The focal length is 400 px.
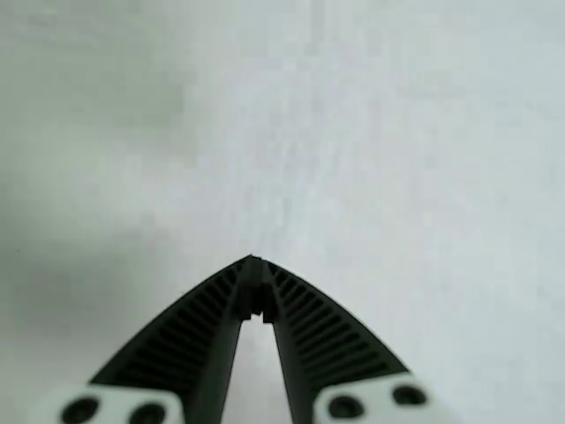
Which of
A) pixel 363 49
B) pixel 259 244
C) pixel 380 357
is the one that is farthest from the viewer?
pixel 259 244

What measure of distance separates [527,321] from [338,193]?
0.398 feet

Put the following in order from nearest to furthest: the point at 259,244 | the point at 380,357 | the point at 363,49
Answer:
the point at 380,357 → the point at 363,49 → the point at 259,244

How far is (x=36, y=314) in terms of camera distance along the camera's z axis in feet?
0.620

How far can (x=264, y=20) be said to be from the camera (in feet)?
0.432

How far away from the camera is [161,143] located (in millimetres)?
151

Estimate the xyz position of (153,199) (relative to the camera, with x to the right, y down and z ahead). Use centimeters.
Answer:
(-5.2, -0.5, 16.2)

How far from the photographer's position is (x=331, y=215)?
167mm

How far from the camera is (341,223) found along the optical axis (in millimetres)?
168

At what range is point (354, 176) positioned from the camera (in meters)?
0.159

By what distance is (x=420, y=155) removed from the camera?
6.12 inches

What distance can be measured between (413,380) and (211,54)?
116 mm

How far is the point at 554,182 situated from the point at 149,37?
0.542ft

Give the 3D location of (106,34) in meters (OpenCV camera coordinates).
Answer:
(-0.058, -0.059, 0.133)

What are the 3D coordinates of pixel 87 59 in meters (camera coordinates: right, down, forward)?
(-0.066, -0.052, 0.136)

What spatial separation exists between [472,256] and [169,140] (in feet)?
0.455

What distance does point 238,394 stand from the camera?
0.214 m

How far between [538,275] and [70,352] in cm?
22.9

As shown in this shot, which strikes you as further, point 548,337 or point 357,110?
point 548,337

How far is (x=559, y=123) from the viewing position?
0.152 meters

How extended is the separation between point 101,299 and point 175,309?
103 millimetres

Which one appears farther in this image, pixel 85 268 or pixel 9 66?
pixel 85 268
